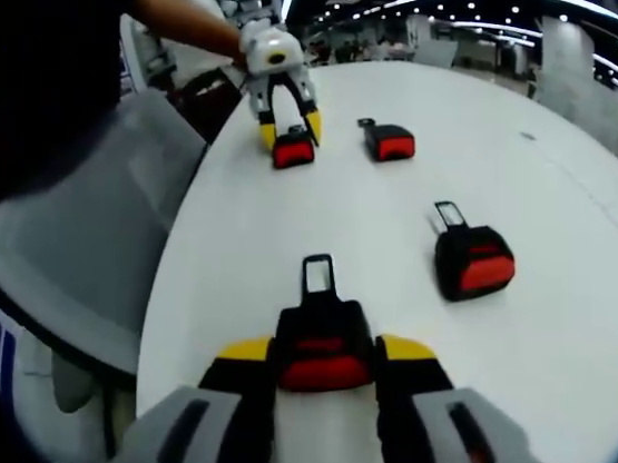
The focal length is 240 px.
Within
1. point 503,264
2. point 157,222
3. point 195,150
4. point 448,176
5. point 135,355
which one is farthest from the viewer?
point 195,150

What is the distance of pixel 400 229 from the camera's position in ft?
0.590

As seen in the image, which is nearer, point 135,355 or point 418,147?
point 135,355

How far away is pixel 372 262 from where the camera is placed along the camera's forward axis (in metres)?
0.164

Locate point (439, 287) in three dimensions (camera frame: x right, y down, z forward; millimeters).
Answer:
(87, 38, 136)

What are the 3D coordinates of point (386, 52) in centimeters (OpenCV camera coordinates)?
(178.3, -423.6, 411.7)

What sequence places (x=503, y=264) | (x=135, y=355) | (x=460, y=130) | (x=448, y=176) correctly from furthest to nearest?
(x=460, y=130) → (x=448, y=176) → (x=135, y=355) → (x=503, y=264)

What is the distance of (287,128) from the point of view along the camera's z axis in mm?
402

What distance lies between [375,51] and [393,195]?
601.3 centimetres

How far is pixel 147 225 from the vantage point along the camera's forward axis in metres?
0.239

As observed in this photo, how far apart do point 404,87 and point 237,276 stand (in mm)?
699

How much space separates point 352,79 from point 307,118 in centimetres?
62.7

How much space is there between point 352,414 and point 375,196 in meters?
0.182

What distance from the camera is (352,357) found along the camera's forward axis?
9.4 cm

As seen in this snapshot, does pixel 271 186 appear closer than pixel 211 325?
No

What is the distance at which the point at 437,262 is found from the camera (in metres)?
0.144

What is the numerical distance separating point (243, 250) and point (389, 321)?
0.131 meters

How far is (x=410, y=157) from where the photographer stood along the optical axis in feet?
0.815

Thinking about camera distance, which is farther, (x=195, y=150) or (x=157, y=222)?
(x=195, y=150)

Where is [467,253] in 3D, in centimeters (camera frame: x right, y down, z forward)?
(9.4, 1.3, 11.6)

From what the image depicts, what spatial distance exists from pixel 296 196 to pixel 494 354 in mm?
221

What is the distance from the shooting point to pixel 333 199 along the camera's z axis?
0.732ft

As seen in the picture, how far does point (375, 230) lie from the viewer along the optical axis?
18.5cm
